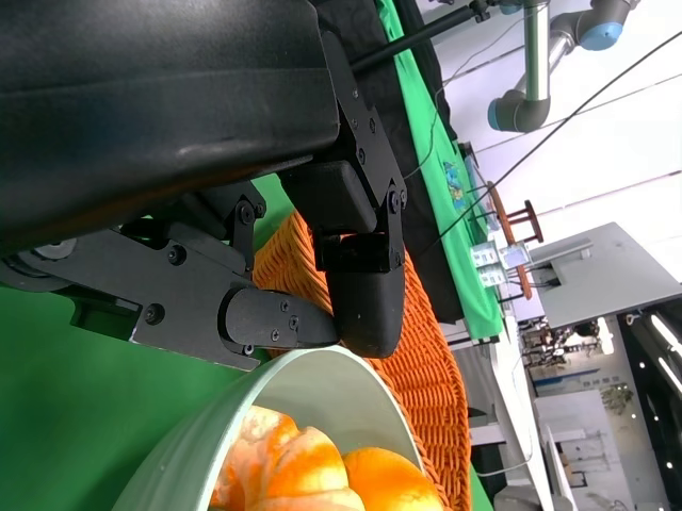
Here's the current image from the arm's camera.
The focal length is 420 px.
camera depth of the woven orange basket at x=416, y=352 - 17.4 inches
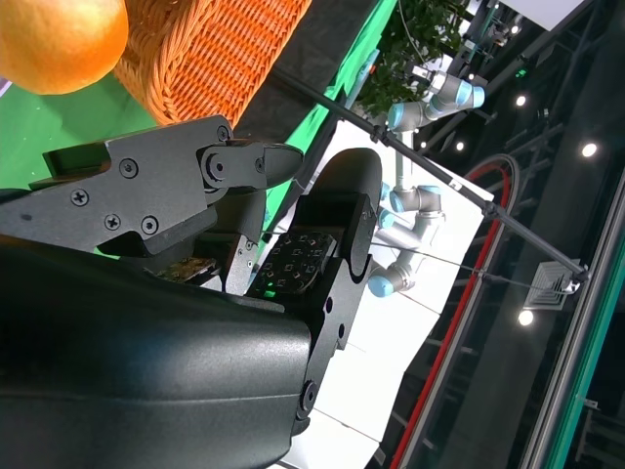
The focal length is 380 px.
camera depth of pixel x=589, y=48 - 156.1 inches
